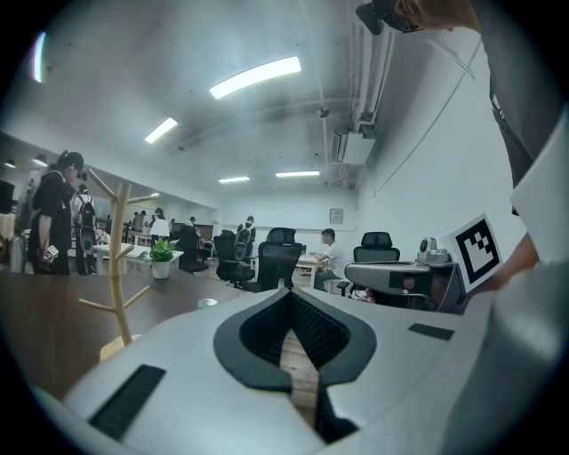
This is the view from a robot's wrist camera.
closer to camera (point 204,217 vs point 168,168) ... point 168,168
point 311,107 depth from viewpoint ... 2.07 m
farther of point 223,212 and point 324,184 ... point 223,212
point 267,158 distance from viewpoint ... 3.91 m
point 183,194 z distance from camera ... 4.10 m
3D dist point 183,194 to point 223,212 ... 1.86 m
